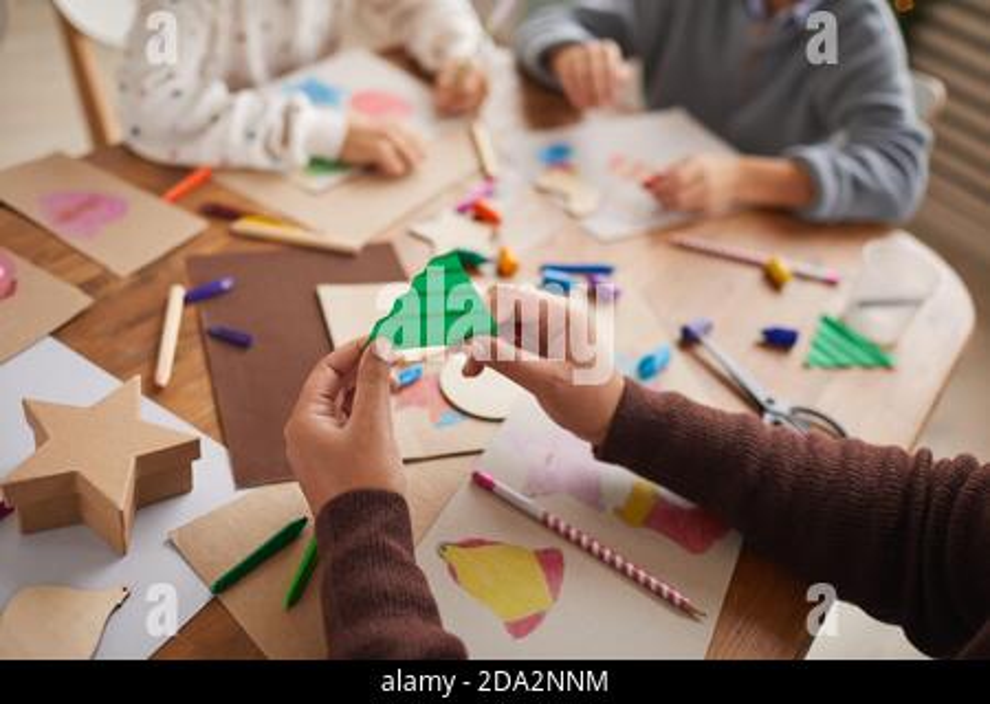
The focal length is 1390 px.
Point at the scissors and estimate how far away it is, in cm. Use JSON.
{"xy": [757, 390], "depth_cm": 103.3}
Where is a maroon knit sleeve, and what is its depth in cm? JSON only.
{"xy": [377, 584], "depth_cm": 81.4}
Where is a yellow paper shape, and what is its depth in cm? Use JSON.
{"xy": [502, 579], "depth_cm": 87.2}
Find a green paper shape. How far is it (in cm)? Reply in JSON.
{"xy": [436, 309], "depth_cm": 88.3}
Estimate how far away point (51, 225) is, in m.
1.050
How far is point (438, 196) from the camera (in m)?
1.175
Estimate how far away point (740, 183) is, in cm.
124.0
